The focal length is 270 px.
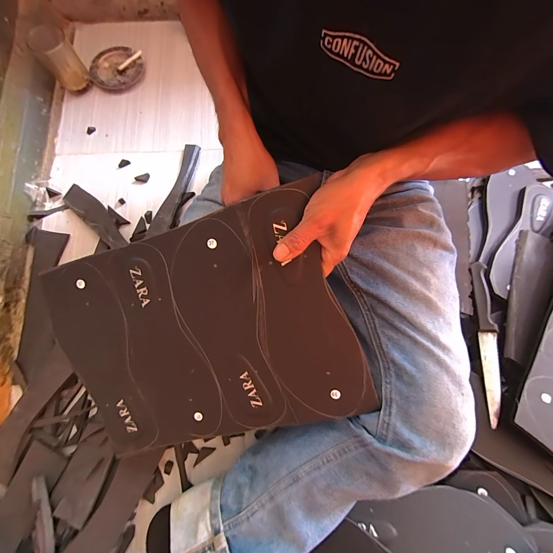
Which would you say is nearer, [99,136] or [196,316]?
[196,316]

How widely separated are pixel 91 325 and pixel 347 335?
0.302 metres

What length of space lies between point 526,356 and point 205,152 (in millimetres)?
664

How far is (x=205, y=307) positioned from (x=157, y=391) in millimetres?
130

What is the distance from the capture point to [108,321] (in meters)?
0.326

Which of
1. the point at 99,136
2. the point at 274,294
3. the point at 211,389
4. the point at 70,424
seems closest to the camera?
the point at 274,294

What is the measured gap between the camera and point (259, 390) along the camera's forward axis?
1.035 ft

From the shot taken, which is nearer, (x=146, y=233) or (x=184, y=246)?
(x=184, y=246)

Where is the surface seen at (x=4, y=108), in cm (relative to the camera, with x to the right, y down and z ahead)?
(-53.4, -33.0, 52.9)

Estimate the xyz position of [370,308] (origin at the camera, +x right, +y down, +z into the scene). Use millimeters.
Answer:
(117, 40, 336)

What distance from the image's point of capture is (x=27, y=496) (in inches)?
15.51

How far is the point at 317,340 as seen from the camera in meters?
0.295

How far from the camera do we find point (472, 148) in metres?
0.267

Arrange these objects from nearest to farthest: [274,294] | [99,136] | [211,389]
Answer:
[274,294] → [211,389] → [99,136]

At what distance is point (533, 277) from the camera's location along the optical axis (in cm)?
46.2

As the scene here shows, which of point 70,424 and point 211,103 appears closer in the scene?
point 70,424

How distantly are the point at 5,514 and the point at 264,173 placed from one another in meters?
0.595

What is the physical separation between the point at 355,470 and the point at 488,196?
1.782 ft

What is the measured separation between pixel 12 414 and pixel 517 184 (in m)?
0.969

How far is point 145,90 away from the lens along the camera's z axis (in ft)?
1.983

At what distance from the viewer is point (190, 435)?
34.2cm

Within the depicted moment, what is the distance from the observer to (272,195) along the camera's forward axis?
267 millimetres

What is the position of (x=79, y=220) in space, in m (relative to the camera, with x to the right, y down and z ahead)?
(-0.391, -0.111, 0.535)
